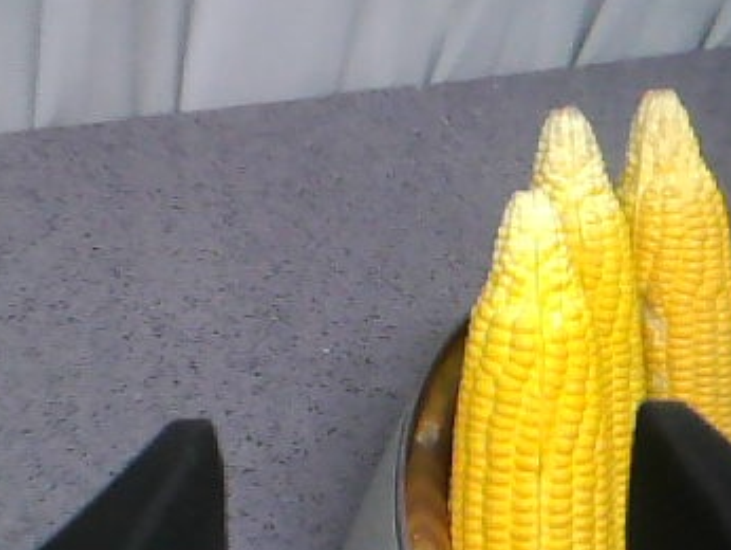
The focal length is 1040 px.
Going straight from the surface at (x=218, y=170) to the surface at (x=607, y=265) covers 32 centimetres.
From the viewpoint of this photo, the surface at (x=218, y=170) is 60 centimetres away.
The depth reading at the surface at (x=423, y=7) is 68 centimetres.
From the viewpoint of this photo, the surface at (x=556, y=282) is 30 centimetres away.
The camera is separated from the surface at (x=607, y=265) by 33 centimetres.
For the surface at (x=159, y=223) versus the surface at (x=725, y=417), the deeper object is the surface at (x=159, y=223).
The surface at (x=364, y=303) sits 55 centimetres from the camera.
